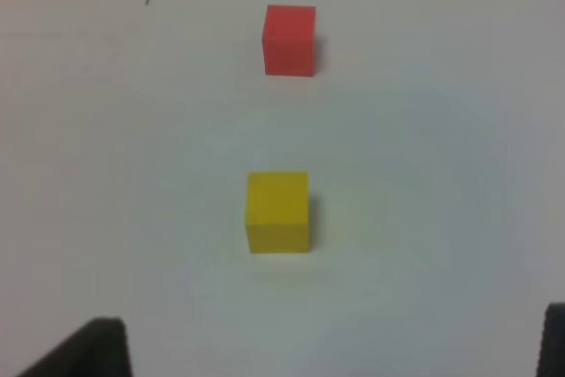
Straight-line range from the fingertips to the yellow cube at x=278, y=212: 0.235 metres.
Straight-line range from the fingertips to the red cube at x=289, y=39: 0.363 metres.
